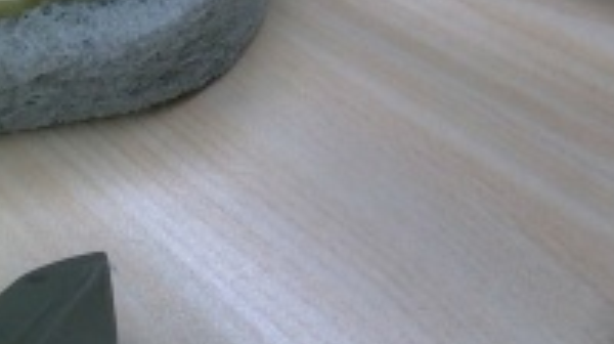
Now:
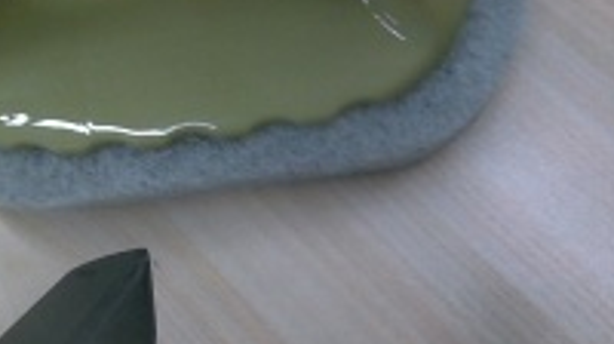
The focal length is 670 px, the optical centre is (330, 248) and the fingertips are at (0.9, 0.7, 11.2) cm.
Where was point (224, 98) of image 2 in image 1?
out of view
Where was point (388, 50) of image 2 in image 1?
out of view
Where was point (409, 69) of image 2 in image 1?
out of view
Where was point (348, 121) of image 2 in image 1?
[43, 11]
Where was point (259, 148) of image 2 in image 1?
out of view
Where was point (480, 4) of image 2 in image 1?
out of view
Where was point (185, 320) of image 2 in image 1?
out of view
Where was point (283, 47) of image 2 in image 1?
out of view
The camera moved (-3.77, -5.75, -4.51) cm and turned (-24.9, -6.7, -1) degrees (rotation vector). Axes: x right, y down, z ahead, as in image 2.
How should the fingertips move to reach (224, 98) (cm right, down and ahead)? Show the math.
Same point in image 1: out of view, so can't triangulate
Depth ~ 13.1 cm
Right of the camera = (x - centre x) * depth / focal length = (224 - 330) * 13.1 / 670 = -2.1 cm
Down from the camera = (y - centre y) * depth / focal length = (98 - 248) * 13.1 / 670 = -2.9 cm
Offset = (right, down, depth) - fingertips = (-2.1, -2.9, 13.1) - (0.9, 0.7, 11.2) = (-3.0, -3.6, 1.9) cm
Between the fingers? no
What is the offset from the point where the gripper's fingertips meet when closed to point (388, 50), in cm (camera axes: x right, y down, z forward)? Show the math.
Same point in image 1: out of view, so can't triangulate
Depth ~ 12.6 cm
Right of the camera = (x - centre x) * depth / focal length = (388 - 330) * 12.6 / 670 = 1.1 cm
Down from the camera = (y - centre y) * depth / focal length = (50 - 248) * 12.6 / 670 = -3.7 cm
Offset = (right, down, depth) - fingertips = (1.1, -3.7, 12.6) - (0.9, 0.7, 11.2) = (0.2, -4.4, 1.4) cm
Between the fingers? no
